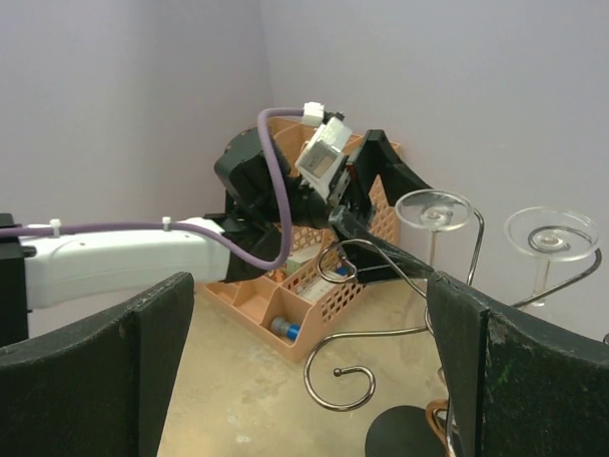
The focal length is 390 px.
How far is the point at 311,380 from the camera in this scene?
0.632 m

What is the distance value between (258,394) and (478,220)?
466 mm

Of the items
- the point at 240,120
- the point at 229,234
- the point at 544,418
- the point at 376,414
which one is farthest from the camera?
the point at 240,120

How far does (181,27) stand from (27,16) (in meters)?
0.227

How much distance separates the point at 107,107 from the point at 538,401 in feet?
2.332

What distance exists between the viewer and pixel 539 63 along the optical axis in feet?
1.655

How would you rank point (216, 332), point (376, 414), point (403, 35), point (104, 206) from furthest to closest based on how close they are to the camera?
point (216, 332)
point (104, 206)
point (403, 35)
point (376, 414)

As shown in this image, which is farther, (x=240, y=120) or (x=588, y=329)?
(x=240, y=120)

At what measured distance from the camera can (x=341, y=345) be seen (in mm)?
683

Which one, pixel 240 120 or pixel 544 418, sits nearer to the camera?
pixel 544 418

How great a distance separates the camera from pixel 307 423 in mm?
571

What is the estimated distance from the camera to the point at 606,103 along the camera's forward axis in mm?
471

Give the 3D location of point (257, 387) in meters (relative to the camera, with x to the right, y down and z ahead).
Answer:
(-0.076, 0.258, 0.632)

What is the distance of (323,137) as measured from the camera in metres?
0.344

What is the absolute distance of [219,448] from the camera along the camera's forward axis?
55.4cm

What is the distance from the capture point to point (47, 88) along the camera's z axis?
0.575m

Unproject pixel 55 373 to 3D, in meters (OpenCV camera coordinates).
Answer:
(-0.045, 0.026, 0.070)

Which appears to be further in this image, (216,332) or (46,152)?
(216,332)

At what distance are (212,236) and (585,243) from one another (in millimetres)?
335

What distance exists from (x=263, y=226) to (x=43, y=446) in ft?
1.191

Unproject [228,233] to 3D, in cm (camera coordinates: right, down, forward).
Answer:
(-7.8, 0.5, 41.0)

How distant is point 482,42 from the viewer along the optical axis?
1.775 feet

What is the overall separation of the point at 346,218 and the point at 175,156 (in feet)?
1.646
